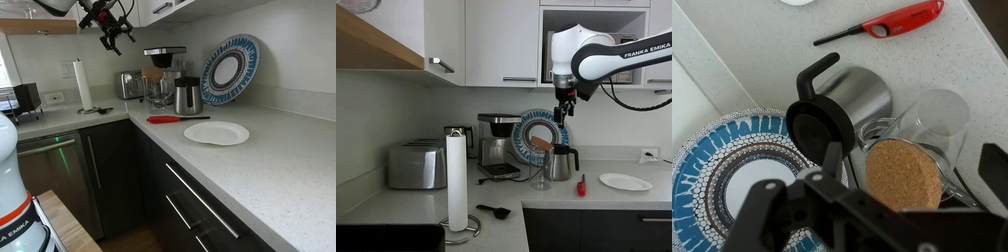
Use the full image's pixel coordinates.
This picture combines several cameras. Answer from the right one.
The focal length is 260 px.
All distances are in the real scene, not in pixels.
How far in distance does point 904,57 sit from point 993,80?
0.159m

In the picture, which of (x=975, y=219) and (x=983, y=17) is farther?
(x=983, y=17)

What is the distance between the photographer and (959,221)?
0.088m

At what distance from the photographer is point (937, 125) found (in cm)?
49.7

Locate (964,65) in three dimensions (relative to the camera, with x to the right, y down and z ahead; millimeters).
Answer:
(211, -103, 420)

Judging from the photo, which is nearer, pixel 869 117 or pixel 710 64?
pixel 869 117

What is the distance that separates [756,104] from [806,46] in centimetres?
32.4

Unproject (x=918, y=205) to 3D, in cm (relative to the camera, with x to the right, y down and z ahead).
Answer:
(9.0, 9.2, 29.0)

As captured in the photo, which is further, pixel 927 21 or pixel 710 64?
pixel 710 64

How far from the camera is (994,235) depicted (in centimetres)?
8.1

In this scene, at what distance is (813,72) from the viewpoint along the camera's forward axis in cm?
44.5

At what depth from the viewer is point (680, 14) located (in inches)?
32.77

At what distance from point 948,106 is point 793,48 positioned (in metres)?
0.388

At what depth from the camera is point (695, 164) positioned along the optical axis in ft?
2.127

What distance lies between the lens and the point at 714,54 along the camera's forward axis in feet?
2.741

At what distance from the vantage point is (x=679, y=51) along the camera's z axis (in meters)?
0.790

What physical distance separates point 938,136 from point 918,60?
157 millimetres
